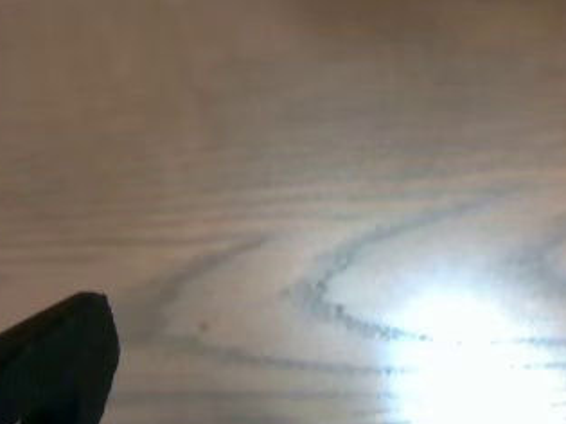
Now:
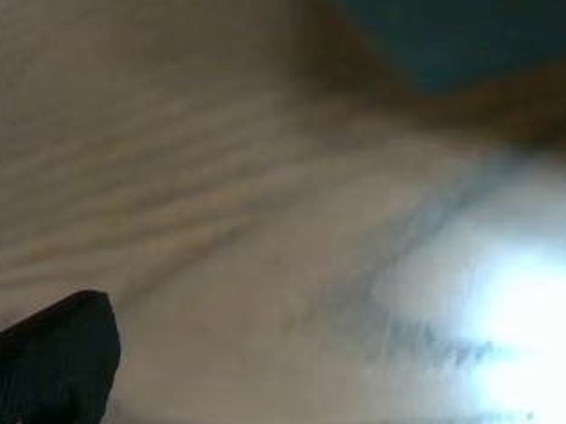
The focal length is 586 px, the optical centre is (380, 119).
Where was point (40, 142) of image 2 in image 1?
[329, 119]
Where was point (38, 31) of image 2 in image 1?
[349, 42]
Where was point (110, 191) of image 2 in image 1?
[377, 162]
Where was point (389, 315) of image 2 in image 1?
[553, 271]
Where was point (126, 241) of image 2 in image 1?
[380, 198]
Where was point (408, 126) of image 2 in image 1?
out of view
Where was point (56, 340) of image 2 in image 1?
on the gripper
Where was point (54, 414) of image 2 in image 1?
on the gripper
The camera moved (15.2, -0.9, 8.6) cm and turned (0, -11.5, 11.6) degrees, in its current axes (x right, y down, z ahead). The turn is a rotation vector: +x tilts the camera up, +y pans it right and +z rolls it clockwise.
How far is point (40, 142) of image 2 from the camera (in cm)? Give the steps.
Same point in image 1: (329, 119)
Lens distortion: small
Without the rotation = (329, 119) rotated by (0, 11.5, -11.6) degrees = (447, 117)
Parallax in x = 447 - 40 = 407 px
Pixels from centre = 447 - 380 = 67 px
Depth = (focal length × move right - pixels from centre × move ahead) / parallax = (586 × 15.2 - 67 × 8.6) / 407 = (8907.2 - 576.2) / 407 = 8331 / 407 = 20.5 cm
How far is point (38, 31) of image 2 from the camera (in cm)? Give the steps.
Same point in image 1: (349, 42)
Lens distortion: small
Without the rotation = (349, 42) rotated by (0, 11.5, -11.6) degrees = (451, 37)
Parallax in x = 451 - 38 = 413 px
Pixels from centre = 451 - 380 = 71 px
Depth = (focal length × move right - pixels from centre × move ahead) / parallax = (586 × 15.2 - 71 × 8.6) / 413 = (8907.2 - 610.6) / 413 = 8296.6 / 413 = 20.1 cm
